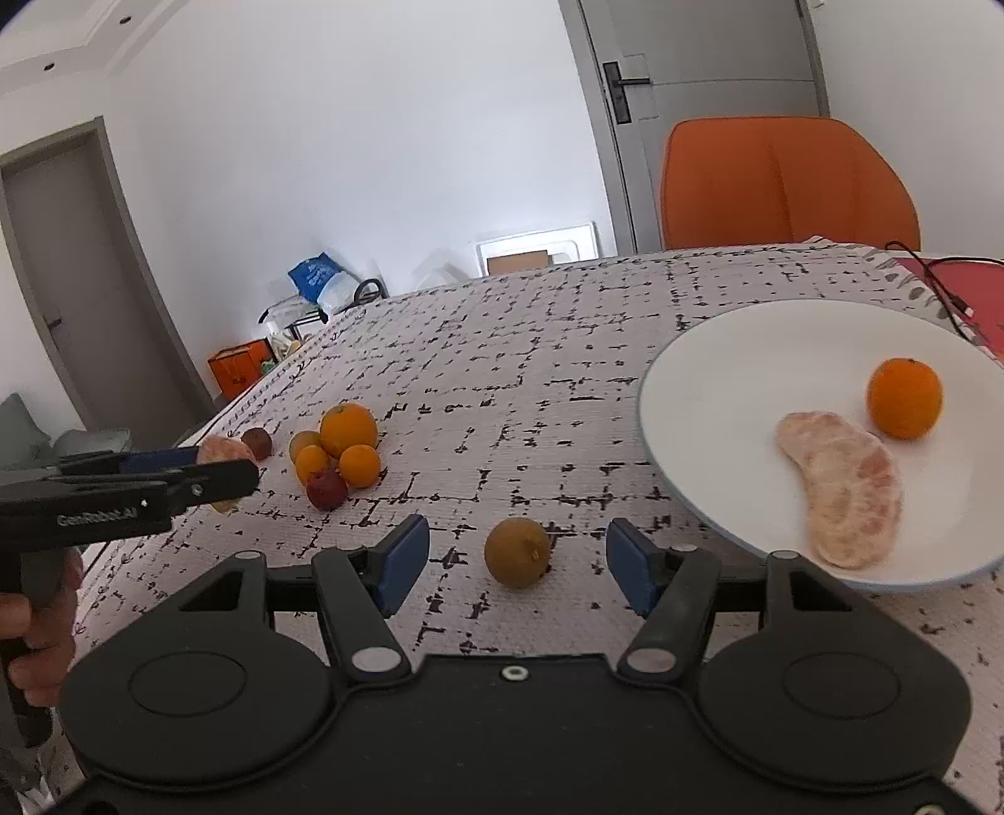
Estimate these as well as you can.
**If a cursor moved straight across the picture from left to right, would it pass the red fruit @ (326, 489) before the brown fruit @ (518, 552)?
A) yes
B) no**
A

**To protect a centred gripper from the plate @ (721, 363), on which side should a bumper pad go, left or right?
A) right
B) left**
A

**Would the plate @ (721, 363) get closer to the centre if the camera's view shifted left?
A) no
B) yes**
A

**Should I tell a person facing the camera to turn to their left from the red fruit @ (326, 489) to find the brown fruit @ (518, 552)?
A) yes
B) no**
A

